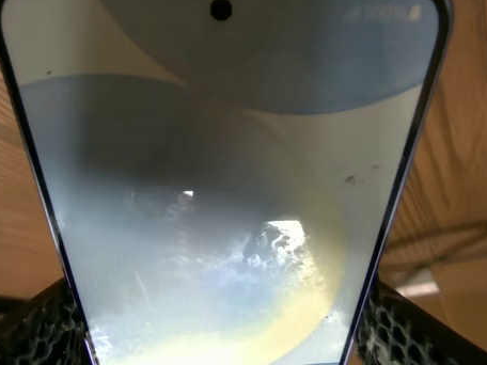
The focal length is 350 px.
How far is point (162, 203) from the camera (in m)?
0.075
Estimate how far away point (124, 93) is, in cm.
6.4
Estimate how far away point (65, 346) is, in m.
0.084
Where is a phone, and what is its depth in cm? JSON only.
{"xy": [219, 101], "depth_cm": 6.4}
